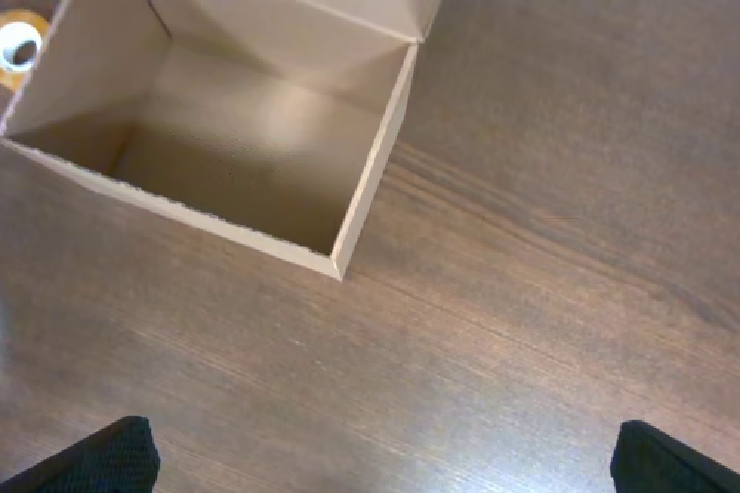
> Is the gripper going to be short of the yellow tape roll at (14, 34) even after moving 70cm in the direction it points? (yes/no)
no
> Need to align with the yellow tape roll at (14, 34): what's my horizontal and vertical correction? [cm]
left 27.2cm / up 8.0cm
